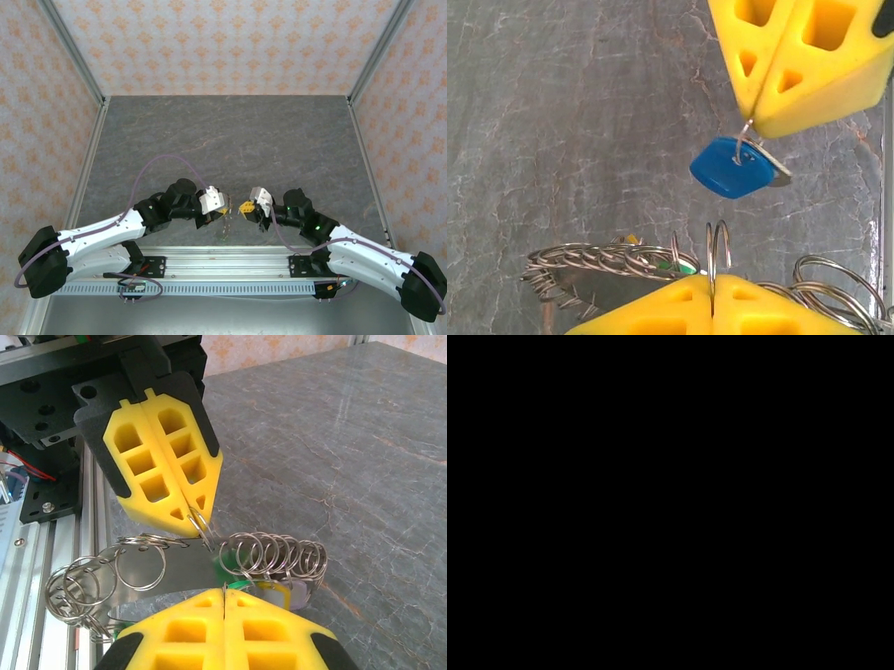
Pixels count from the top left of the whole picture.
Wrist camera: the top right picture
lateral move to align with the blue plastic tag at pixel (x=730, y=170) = 0.2 inches to the right
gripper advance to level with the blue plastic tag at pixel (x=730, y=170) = 1.2 inches
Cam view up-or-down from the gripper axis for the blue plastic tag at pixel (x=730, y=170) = up
